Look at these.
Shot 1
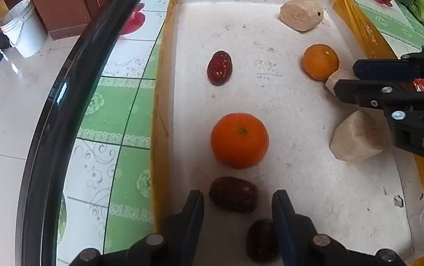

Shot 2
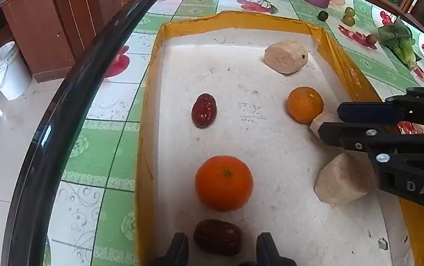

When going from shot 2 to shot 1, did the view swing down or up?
Down
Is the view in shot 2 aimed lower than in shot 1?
No
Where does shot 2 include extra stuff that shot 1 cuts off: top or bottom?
Top
